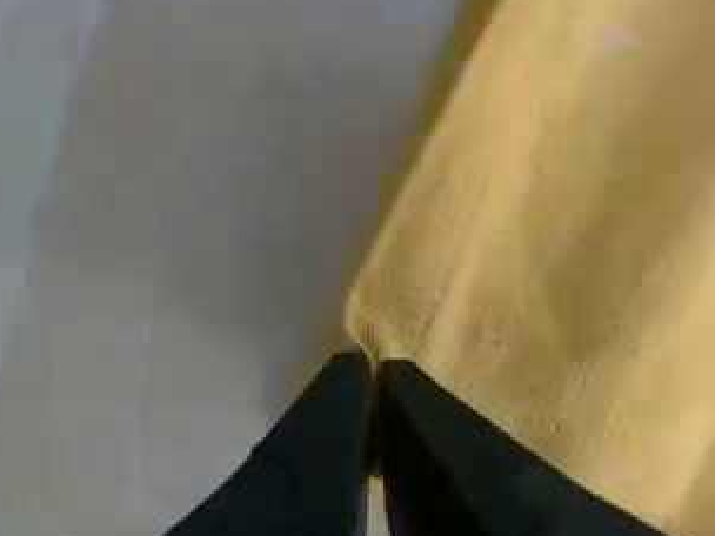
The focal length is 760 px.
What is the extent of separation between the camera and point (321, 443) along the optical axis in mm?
76

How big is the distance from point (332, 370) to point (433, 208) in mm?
41

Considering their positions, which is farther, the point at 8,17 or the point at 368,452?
the point at 8,17

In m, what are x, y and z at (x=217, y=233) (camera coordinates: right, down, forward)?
(-0.024, -0.006, 0.130)

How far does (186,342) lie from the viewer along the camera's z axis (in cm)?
13.4

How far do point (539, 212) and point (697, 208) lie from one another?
0.03 meters

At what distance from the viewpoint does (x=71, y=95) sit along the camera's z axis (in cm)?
12.7

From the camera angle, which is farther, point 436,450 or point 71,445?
point 71,445

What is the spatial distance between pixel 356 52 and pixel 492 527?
0.09m

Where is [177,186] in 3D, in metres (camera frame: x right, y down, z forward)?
(-0.031, -0.014, 0.129)

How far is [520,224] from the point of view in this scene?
13.1 cm

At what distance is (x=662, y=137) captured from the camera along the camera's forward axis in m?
0.13

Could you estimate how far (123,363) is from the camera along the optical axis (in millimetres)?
135

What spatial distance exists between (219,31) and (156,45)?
1.1 cm

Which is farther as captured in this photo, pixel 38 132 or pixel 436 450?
pixel 38 132

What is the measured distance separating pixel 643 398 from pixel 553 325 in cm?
2.0

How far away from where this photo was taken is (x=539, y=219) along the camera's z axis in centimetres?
13.1

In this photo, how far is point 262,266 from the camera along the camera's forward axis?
5.17 inches

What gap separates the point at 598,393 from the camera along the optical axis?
133 millimetres

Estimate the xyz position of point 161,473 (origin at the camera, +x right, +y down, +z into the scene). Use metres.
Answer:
(-0.036, 0.038, 0.138)

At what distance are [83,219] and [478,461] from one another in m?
0.09
